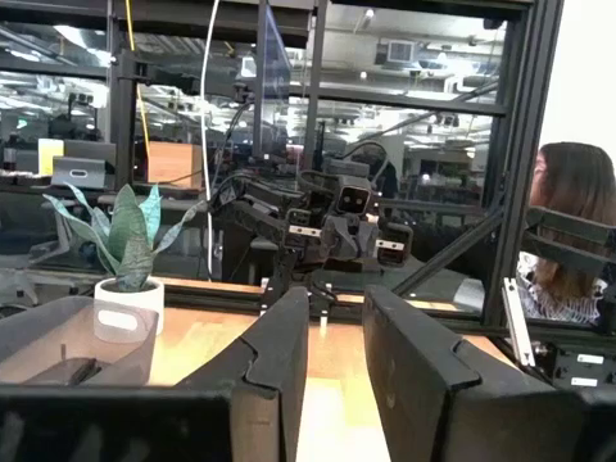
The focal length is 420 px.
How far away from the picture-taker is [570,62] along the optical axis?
2.465m

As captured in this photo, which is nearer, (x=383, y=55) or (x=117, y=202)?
(x=117, y=202)

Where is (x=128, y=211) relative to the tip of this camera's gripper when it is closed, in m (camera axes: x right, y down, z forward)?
(-0.240, -0.046, 0.422)

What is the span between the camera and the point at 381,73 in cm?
331.6

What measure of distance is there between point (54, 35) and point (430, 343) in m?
3.805

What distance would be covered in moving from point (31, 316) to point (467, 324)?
2.251ft

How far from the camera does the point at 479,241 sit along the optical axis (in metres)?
0.763

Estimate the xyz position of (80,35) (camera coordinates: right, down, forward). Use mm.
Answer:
(-1699, -1459, 3038)

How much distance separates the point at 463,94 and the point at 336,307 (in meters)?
3.097

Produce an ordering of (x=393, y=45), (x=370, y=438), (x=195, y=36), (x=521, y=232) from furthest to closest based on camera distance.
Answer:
(x=393, y=45)
(x=195, y=36)
(x=521, y=232)
(x=370, y=438)

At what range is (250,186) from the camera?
0.823 meters

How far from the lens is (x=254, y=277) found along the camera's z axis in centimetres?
112.5

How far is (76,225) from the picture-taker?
1.817 ft

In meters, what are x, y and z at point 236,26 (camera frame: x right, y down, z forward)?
(-0.485, -1.388, 2.805)

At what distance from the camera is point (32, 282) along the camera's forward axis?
2.802 metres

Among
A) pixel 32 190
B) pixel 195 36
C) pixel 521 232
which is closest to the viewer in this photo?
pixel 521 232

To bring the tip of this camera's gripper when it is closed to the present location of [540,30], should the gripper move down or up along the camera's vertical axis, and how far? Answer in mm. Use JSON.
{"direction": "up", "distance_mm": 347}

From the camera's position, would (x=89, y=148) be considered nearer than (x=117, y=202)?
No

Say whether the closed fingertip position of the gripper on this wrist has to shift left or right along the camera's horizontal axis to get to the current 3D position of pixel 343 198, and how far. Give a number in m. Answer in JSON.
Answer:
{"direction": "right", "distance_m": 0.043}

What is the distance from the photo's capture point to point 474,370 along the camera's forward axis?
0.211 feet

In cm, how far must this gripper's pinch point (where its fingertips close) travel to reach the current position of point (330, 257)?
48.0

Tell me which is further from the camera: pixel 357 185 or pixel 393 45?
pixel 393 45

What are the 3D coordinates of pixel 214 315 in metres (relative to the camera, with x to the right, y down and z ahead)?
(-0.165, 0.149, 0.730)

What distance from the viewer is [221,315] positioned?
0.732 metres

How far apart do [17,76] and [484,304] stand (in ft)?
11.850

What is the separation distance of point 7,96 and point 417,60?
10.338ft

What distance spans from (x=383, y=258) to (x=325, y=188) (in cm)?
13.6
